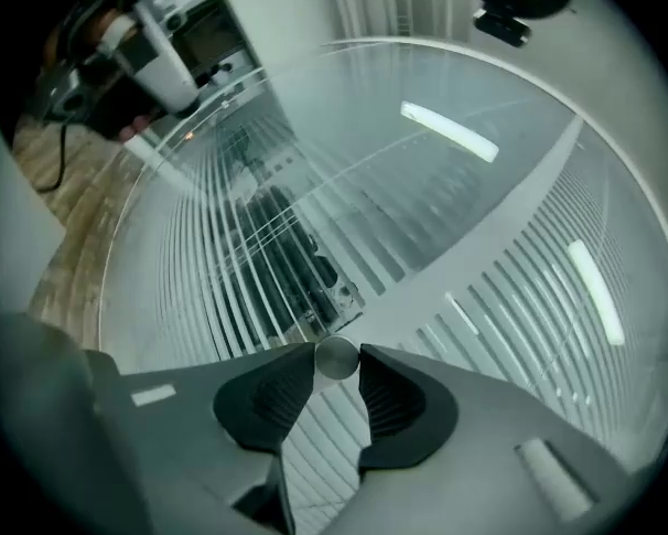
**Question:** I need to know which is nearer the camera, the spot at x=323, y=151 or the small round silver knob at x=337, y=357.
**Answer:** the small round silver knob at x=337, y=357

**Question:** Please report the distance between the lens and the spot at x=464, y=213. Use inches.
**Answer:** 5.9 in

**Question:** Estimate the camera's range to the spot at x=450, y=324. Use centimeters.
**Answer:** 12.1 cm

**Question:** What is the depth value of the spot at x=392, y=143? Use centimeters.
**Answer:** 20.9 cm

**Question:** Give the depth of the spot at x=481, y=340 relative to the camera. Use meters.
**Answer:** 0.109 m

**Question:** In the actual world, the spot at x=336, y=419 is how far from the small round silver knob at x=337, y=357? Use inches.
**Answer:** 3.0 in

